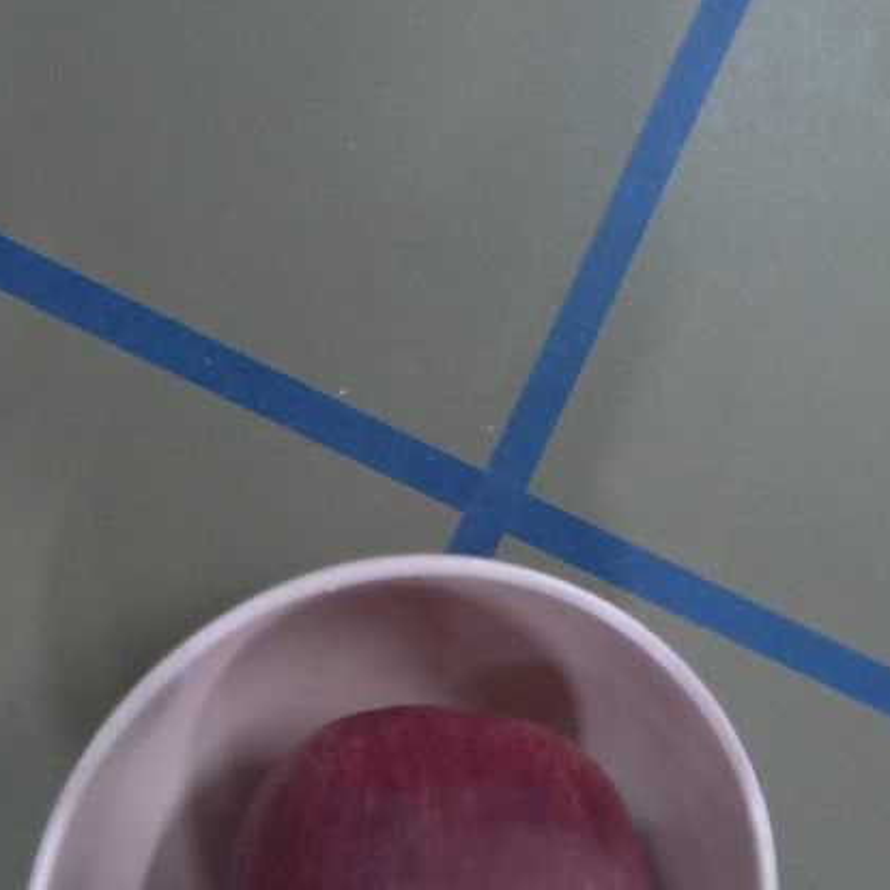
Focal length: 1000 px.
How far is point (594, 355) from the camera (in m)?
0.219
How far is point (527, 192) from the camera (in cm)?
21.6
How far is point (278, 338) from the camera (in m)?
0.210
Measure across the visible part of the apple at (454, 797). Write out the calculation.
True size ≈ 6.4 cm
Edges: (256, 797), (620, 797)
Size in the image = 620 - 256 = 364 px
